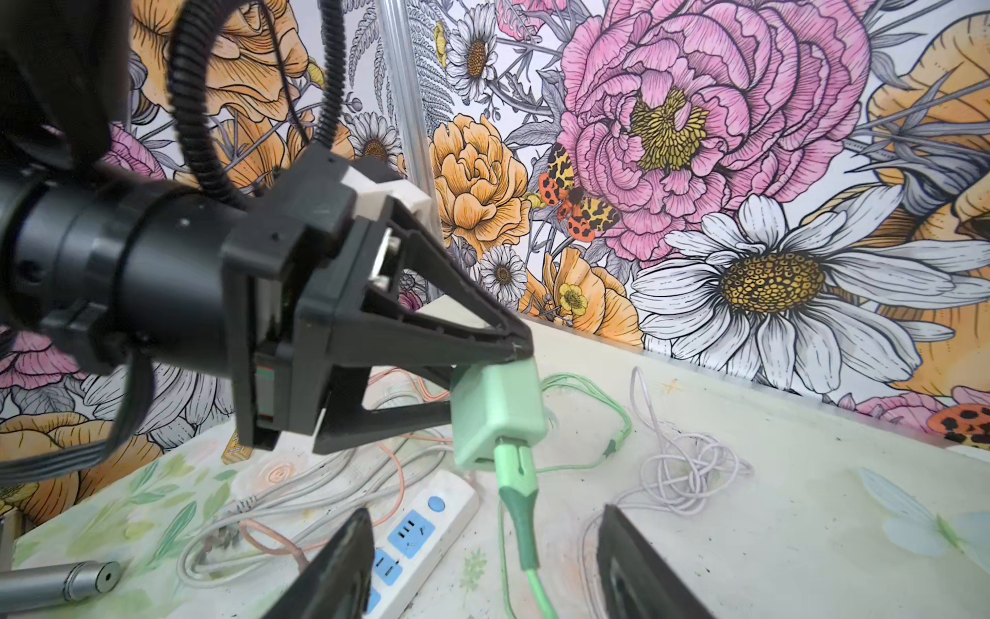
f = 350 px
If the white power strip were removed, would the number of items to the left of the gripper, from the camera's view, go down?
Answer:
Yes
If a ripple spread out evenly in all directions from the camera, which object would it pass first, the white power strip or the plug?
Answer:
The plug
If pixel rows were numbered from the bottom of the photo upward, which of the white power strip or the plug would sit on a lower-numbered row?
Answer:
The white power strip
